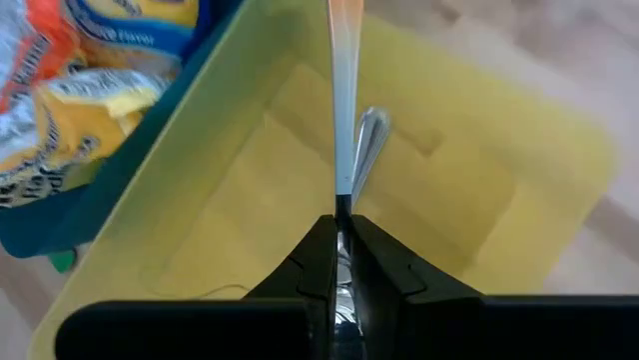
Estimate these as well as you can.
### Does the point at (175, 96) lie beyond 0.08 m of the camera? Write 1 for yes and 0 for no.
1

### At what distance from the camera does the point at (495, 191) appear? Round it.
0.19 m

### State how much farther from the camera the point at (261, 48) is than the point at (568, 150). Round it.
0.04 m

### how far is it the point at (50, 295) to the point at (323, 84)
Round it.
0.28 m

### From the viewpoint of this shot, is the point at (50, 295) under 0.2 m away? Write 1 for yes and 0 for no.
0

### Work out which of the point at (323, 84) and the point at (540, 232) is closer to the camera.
The point at (540, 232)

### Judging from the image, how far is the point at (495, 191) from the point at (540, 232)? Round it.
0.03 m

